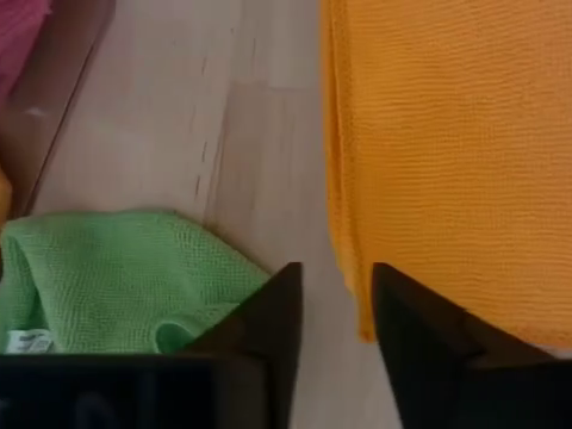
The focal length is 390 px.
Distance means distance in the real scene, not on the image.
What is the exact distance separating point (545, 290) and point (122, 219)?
0.177 meters

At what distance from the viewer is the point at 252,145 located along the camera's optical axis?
165 millimetres

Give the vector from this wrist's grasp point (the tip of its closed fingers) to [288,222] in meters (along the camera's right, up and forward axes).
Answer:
(-0.015, 0.017, 0.052)

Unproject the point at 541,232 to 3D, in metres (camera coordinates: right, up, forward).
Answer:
(0.085, -0.006, 0.122)

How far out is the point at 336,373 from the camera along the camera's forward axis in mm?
157

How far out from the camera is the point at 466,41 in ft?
0.415

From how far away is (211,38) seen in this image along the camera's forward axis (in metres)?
0.169

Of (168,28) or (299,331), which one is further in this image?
(168,28)

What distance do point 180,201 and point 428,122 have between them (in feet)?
0.368

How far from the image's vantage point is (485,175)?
12.8cm

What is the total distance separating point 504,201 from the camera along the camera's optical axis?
0.126m

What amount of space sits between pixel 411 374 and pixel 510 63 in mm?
107

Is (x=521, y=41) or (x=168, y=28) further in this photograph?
(x=168, y=28)

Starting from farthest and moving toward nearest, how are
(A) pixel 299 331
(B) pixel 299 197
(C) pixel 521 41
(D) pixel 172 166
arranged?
1. (D) pixel 172 166
2. (B) pixel 299 197
3. (C) pixel 521 41
4. (A) pixel 299 331

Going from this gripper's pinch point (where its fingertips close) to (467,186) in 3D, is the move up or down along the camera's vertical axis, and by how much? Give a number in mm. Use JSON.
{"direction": "up", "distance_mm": 30}

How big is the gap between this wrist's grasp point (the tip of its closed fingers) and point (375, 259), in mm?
36

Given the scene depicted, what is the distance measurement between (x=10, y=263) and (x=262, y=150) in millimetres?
134

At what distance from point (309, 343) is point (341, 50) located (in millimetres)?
117

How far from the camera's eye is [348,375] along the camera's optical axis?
0.155 metres

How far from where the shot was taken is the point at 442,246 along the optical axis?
133mm

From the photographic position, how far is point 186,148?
177 millimetres

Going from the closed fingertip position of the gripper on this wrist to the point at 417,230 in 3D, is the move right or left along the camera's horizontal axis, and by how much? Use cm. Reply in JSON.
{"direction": "right", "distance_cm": 3.1}

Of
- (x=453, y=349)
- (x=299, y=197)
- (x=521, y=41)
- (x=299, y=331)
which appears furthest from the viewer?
(x=299, y=197)

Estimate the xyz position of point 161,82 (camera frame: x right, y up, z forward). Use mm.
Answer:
(-57, 60, 180)

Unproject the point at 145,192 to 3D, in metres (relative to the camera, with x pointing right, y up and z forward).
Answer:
(-0.066, 0.010, 0.187)

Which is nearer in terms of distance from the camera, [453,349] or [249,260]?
[453,349]

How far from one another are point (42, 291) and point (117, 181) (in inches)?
2.32
